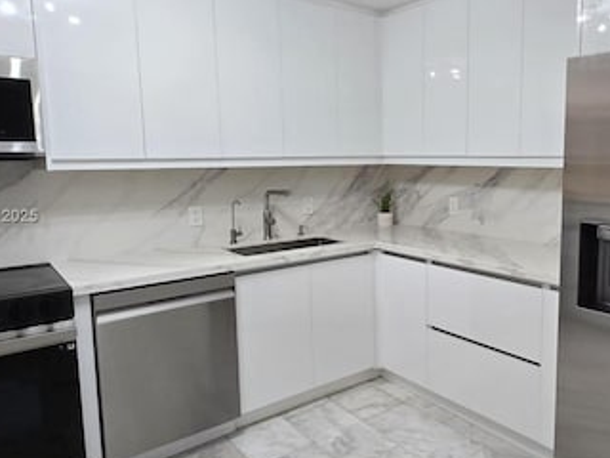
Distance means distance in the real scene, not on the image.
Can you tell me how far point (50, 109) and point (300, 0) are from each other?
4.49 ft

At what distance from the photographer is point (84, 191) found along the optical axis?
285cm

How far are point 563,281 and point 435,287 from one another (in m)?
1.13

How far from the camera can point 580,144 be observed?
1401 millimetres

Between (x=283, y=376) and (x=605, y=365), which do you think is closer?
(x=605, y=365)

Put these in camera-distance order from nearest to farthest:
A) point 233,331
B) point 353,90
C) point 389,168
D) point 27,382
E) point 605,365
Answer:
point 605,365 < point 27,382 < point 233,331 < point 353,90 < point 389,168

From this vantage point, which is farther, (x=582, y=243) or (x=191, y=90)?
(x=191, y=90)

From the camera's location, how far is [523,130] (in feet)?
7.75

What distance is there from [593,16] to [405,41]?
1.57 m

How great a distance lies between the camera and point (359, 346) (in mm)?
3070

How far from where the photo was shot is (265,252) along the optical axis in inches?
120

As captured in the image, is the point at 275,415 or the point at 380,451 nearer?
the point at 380,451

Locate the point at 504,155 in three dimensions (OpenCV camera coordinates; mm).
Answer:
(1009, -371, 2476)

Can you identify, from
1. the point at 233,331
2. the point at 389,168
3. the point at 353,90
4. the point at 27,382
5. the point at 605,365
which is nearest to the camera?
the point at 605,365

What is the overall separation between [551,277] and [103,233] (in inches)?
87.3

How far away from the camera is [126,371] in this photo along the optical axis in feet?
7.85

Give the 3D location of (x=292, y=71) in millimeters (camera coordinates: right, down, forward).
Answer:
(-49, -875, 2930)

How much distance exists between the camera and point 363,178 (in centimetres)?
370

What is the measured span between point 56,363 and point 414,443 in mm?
1578

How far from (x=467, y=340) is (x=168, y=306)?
4.61 ft

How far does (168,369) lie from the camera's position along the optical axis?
2.49 metres

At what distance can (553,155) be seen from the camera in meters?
2.23

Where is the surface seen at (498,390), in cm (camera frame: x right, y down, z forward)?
(92, 77, 235)
